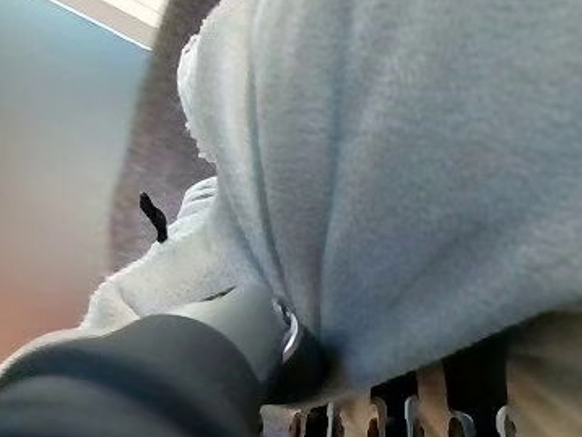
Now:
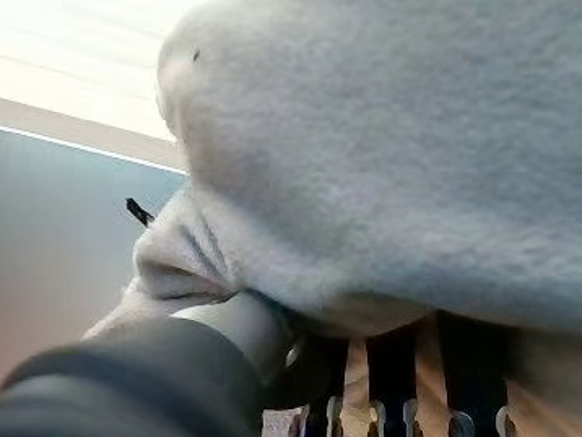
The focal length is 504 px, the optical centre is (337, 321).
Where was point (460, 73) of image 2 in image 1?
out of view
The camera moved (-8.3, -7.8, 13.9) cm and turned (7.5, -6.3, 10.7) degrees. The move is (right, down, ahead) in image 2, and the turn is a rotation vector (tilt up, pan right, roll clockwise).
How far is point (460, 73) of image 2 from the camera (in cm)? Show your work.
Match in image 1: out of view, so can't triangulate
Estimated depth ≈ 9.6 cm
